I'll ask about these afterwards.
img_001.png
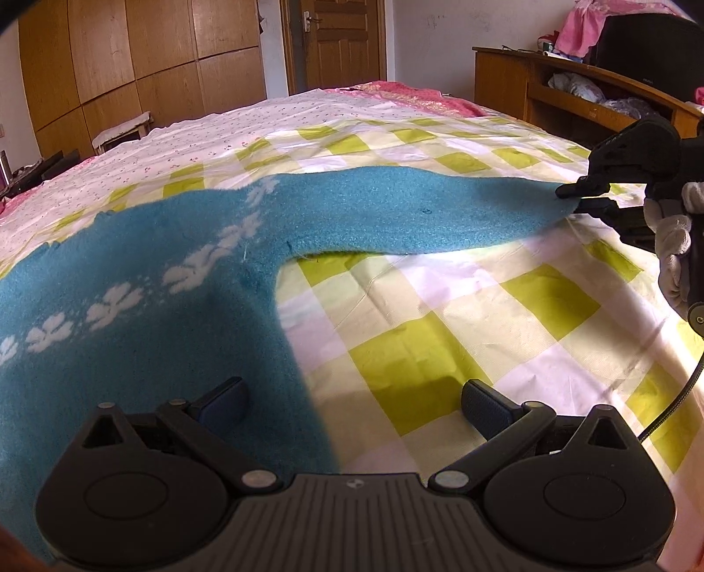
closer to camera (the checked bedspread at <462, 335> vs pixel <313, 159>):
the checked bedspread at <462, 335>
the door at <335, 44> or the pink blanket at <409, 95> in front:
the pink blanket
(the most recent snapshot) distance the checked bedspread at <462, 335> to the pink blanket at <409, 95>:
38 inches
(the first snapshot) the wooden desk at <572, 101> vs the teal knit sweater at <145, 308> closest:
the teal knit sweater
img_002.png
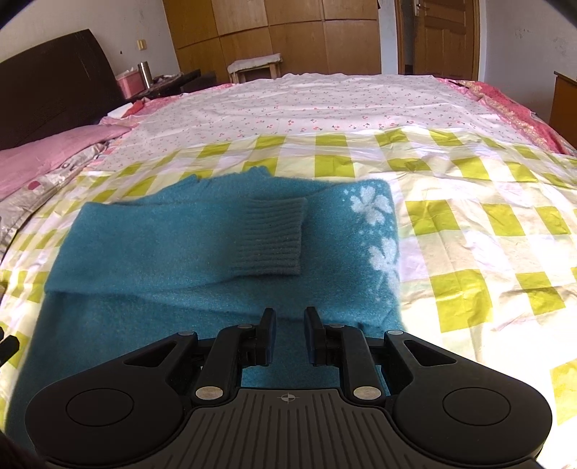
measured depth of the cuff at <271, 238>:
10 inches
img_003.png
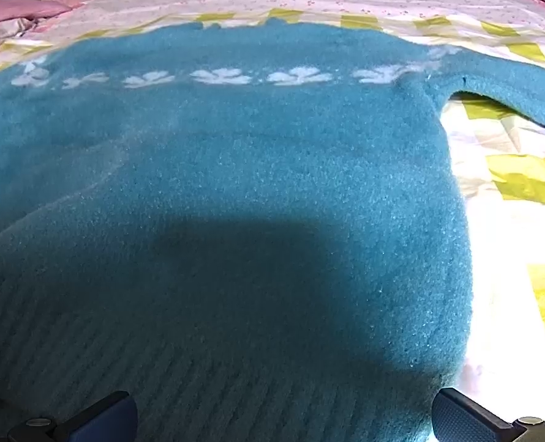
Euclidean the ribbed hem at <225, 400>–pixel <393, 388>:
2 inches
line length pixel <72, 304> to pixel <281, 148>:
5 inches
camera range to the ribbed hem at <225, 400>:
6 inches
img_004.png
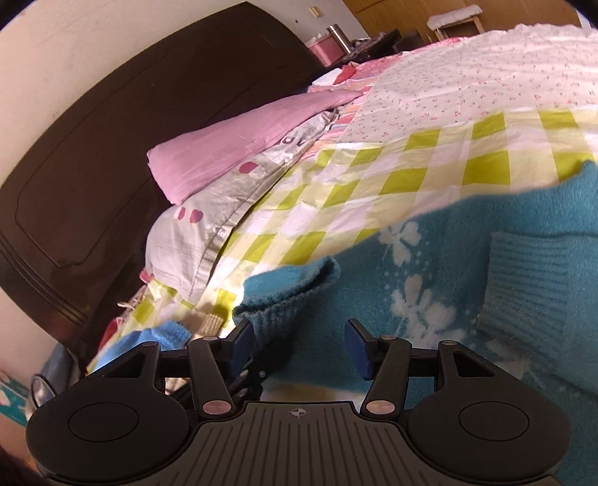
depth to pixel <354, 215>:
14 inches
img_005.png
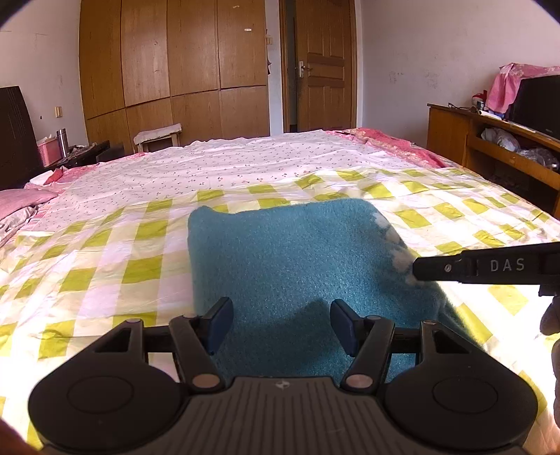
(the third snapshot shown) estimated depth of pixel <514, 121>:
13 inches
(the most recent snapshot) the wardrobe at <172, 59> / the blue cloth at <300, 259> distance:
89 inches
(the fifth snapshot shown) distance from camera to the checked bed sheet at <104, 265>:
13 inches
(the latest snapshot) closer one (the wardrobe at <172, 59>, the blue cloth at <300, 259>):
the blue cloth
